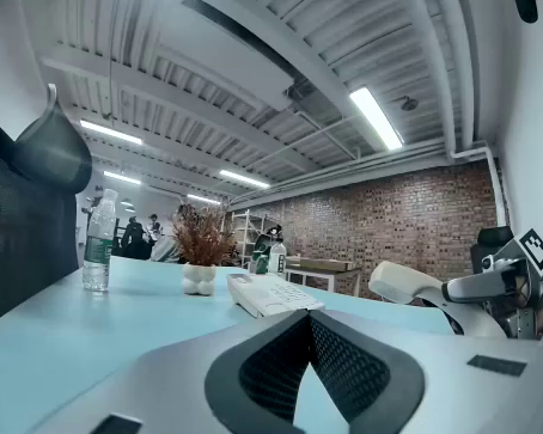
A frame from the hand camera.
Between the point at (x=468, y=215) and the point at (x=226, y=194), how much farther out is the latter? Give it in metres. 3.81 m
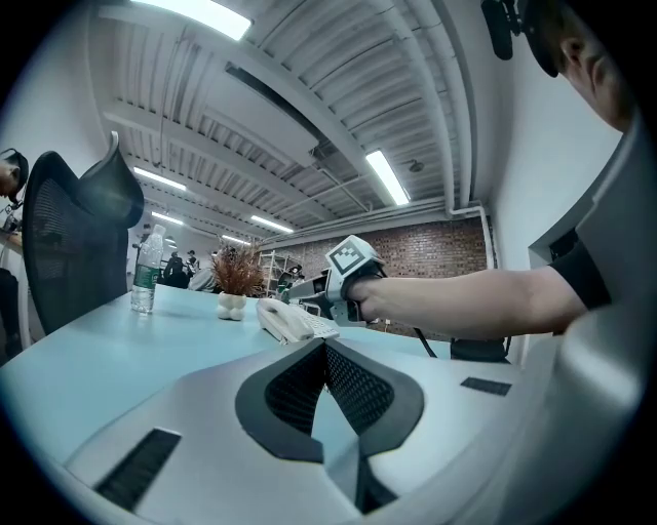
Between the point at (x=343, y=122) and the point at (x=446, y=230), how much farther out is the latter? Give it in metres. 1.09 m
